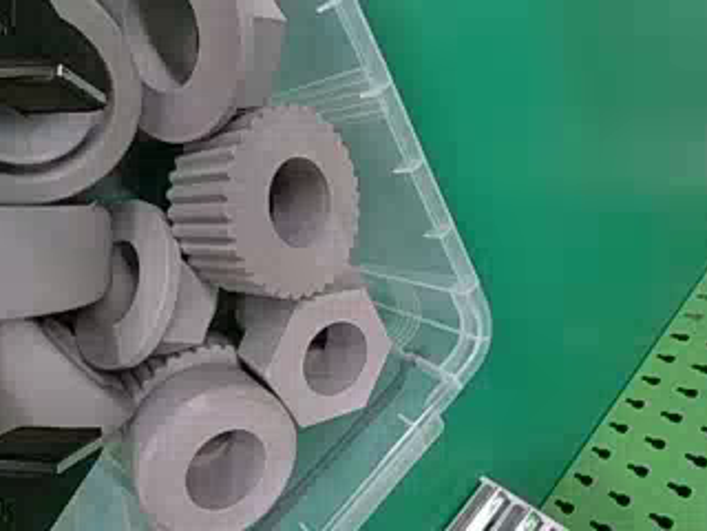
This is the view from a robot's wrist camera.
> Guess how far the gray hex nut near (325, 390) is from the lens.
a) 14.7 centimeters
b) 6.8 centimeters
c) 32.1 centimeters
c
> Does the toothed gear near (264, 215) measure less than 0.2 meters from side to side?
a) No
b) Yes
b
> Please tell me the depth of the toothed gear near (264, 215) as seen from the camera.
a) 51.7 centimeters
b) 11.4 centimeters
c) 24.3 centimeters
c
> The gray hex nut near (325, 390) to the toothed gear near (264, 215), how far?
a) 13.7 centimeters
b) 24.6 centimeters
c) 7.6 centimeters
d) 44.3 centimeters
a
